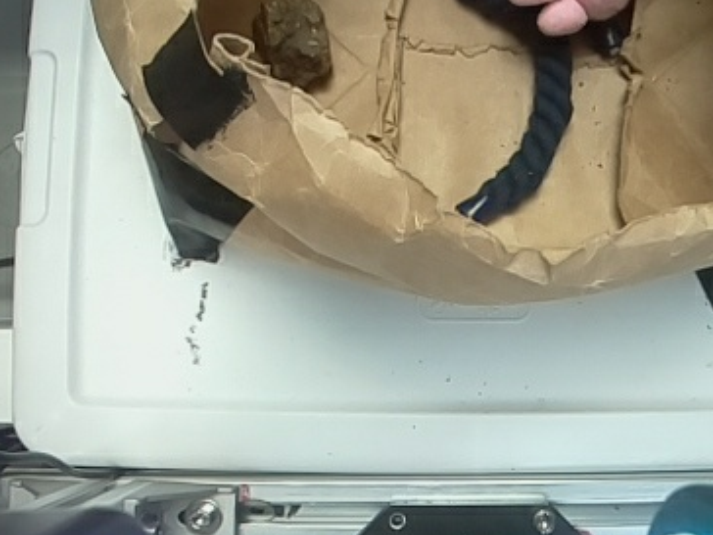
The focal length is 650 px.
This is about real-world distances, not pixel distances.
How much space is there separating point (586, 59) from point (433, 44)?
0.07m

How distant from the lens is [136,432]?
279 mm

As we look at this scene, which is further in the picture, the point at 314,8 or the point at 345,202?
the point at 314,8

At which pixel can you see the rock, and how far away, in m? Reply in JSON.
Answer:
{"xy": [294, 40], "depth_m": 0.278}

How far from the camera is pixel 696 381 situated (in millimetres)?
267

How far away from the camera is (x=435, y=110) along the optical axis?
0.965 ft

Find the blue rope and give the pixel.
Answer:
(553, 97)

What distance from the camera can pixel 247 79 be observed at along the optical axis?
166mm

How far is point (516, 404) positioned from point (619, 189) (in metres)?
0.10

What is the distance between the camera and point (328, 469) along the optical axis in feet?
0.90

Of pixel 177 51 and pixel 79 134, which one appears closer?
pixel 177 51

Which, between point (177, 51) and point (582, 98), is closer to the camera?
point (177, 51)

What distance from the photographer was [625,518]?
262 millimetres

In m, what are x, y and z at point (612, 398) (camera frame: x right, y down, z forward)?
(0.110, 0.056, 0.269)

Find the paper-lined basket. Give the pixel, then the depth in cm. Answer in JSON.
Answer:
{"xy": [377, 214], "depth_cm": 16.4}

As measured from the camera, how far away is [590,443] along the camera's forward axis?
0.27 meters

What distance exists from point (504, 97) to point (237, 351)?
0.17 meters

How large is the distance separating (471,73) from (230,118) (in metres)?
0.16

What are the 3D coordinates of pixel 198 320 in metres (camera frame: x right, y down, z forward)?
(-0.070, 0.023, 0.286)

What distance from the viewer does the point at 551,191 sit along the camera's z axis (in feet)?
0.94
